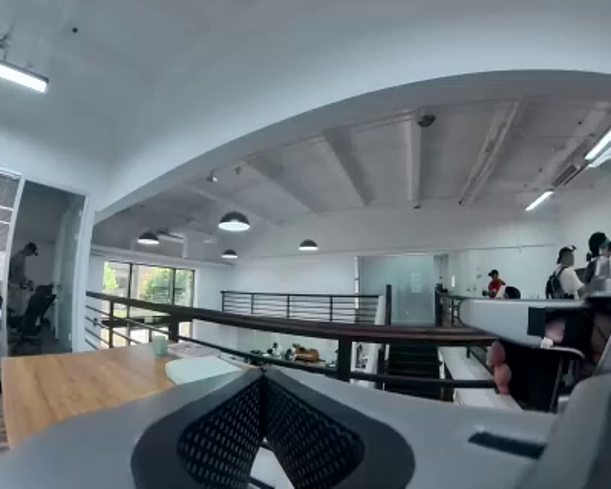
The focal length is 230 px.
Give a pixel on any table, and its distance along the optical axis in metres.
(71, 385), 0.47 meters
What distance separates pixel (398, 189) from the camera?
5.80 meters
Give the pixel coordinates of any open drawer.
open drawer not found
